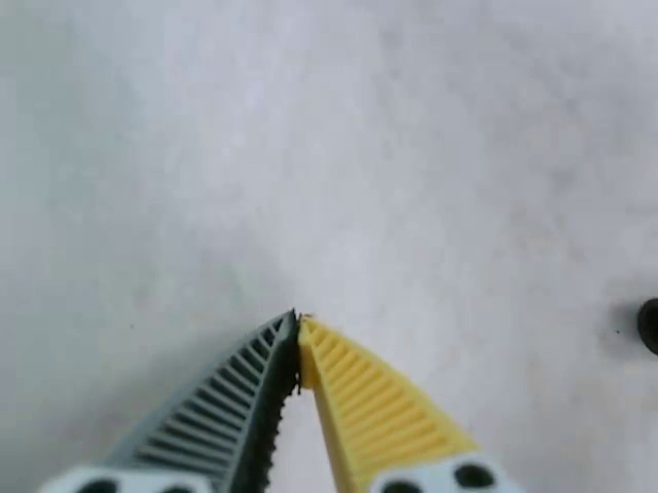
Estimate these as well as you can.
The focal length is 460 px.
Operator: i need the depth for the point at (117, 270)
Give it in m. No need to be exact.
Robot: 0.15m
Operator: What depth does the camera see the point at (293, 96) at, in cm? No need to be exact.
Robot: 16cm
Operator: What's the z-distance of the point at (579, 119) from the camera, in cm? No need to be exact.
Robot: 16cm
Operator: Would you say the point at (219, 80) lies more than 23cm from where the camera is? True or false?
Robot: False
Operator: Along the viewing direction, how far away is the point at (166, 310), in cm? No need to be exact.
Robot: 14cm
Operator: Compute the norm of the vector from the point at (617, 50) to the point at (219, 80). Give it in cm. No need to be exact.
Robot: 14cm
